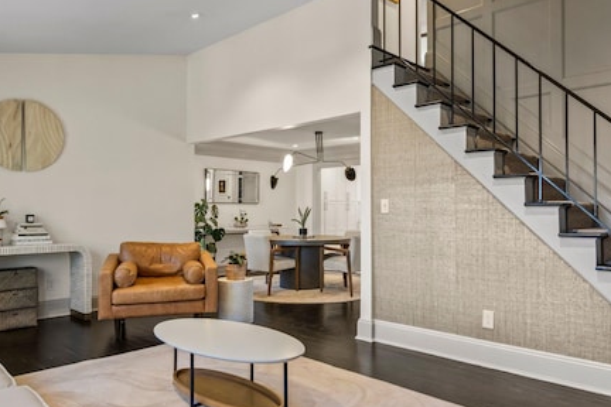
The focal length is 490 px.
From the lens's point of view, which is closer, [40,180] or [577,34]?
[577,34]

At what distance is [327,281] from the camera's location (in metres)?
7.54

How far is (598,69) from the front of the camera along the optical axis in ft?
12.6

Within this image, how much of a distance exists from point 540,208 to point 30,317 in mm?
4662

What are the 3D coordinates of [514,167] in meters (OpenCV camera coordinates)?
(1.70, -0.29, 4.01)

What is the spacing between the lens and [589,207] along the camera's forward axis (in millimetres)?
3879

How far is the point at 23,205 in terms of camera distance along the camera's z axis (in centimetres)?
524

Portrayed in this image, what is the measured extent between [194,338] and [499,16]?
3811 millimetres

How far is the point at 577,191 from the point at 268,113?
2966mm

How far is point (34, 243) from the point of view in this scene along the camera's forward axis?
4959 millimetres

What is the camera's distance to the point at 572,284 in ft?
10.5

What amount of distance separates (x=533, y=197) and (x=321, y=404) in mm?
2060

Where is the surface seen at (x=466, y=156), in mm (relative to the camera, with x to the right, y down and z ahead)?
(1200, -353, 3675)

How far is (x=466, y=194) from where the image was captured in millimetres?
3698

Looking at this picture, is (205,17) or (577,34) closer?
(577,34)

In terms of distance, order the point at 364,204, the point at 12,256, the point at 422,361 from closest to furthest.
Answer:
the point at 422,361 < the point at 364,204 < the point at 12,256

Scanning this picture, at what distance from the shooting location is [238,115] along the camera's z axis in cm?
555

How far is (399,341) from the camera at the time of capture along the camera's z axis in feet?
13.2

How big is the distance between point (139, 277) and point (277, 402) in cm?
267

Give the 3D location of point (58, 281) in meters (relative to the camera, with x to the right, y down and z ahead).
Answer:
(-2.68, 0.85, 5.40)

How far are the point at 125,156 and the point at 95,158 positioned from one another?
13.1 inches

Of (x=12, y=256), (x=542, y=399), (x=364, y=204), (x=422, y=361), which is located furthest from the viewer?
(x=12, y=256)

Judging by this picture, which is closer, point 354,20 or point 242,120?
point 354,20
